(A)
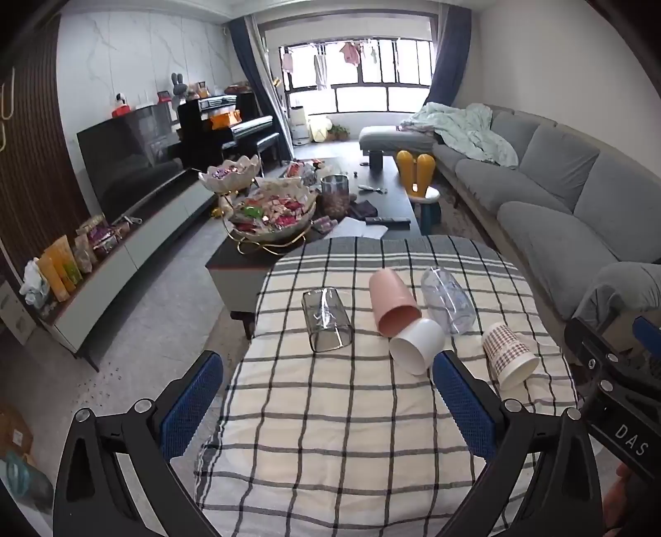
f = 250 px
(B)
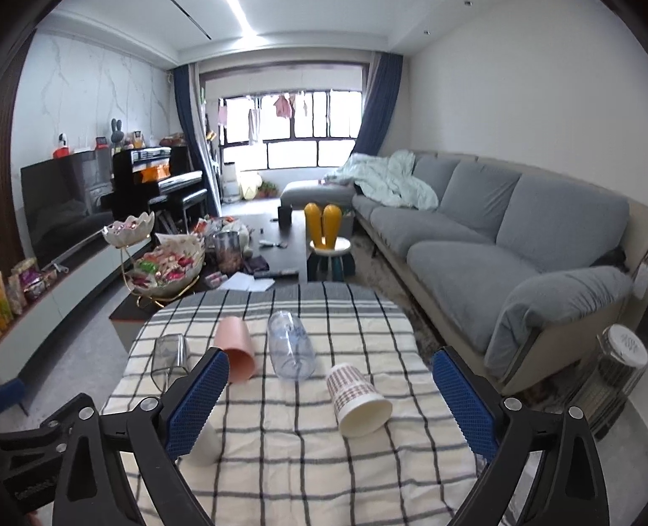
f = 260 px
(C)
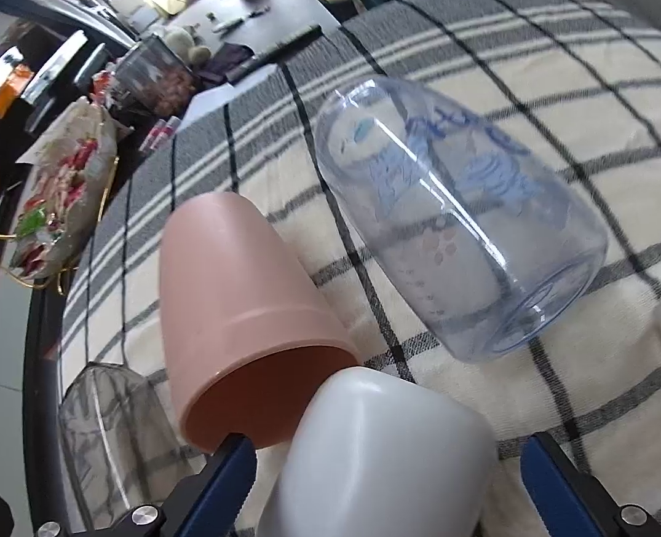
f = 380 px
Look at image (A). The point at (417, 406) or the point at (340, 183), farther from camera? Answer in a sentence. Measured from the camera, the farther of the point at (417, 406) and the point at (340, 183) is the point at (340, 183).
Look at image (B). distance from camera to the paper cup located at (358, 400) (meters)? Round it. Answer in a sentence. The camera depth at the paper cup located at (358, 400) is 0.28 m.
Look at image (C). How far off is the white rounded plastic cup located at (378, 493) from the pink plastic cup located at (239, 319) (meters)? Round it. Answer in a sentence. The distance of the pink plastic cup located at (239, 319) from the white rounded plastic cup located at (378, 493) is about 0.07 m.
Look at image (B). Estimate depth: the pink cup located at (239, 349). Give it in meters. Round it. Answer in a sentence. Along the camera's viewing axis, the pink cup located at (239, 349) is 0.36 m out.
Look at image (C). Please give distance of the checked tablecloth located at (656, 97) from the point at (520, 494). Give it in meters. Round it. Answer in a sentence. The segment joining the checked tablecloth located at (656, 97) and the point at (520, 494) has a length of 0.24 m.
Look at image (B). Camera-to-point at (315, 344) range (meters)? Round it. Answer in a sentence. From where the picture was taken, the point at (315, 344) is about 0.46 m away.
